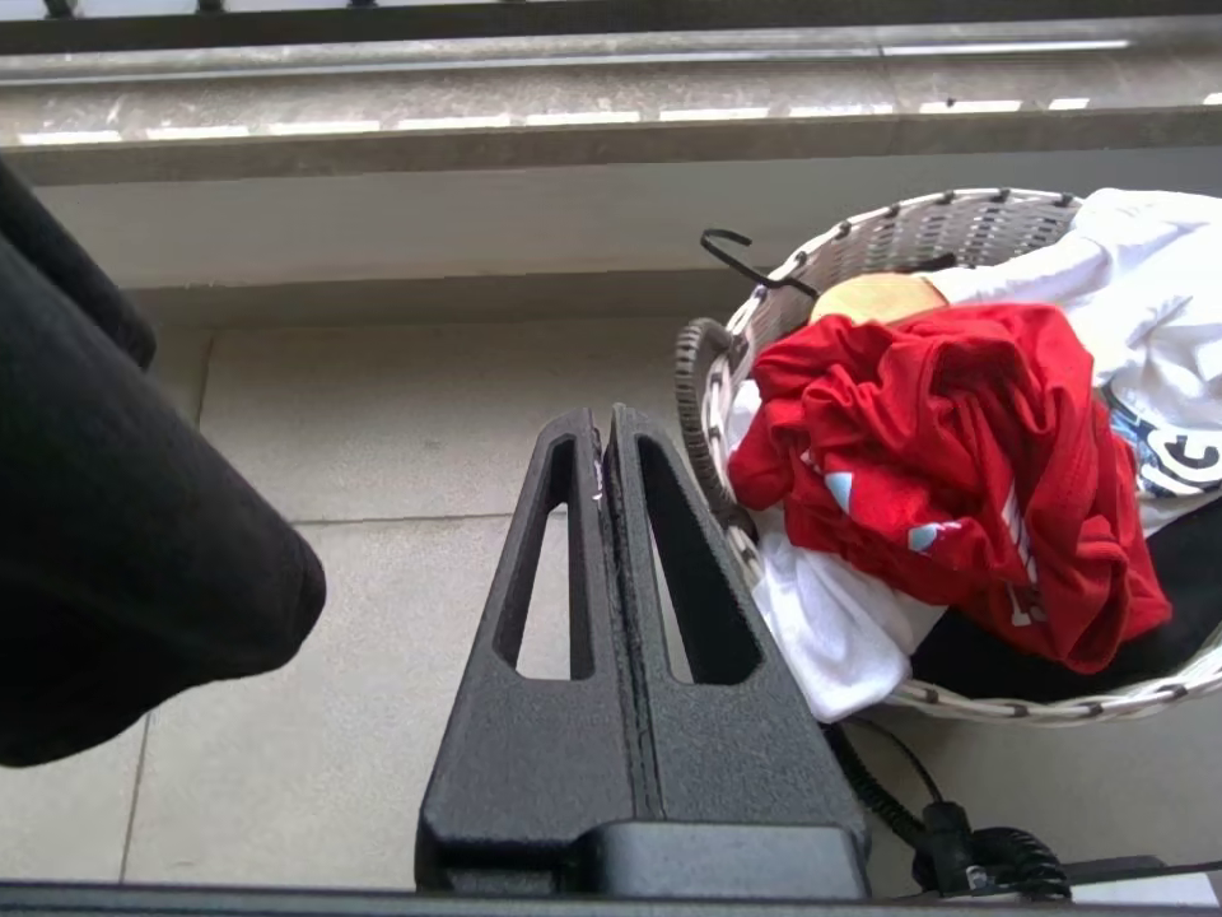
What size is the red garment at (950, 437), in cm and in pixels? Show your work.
Actual size: about 20.6 cm
Endpoints: (765, 352), (1140, 525)
Apparent size = sqrt((1140 - 765)^2 + (525 - 352)^2) = 413 px
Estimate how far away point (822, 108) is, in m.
0.69
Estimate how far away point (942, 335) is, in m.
0.38
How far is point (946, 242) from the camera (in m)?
0.59
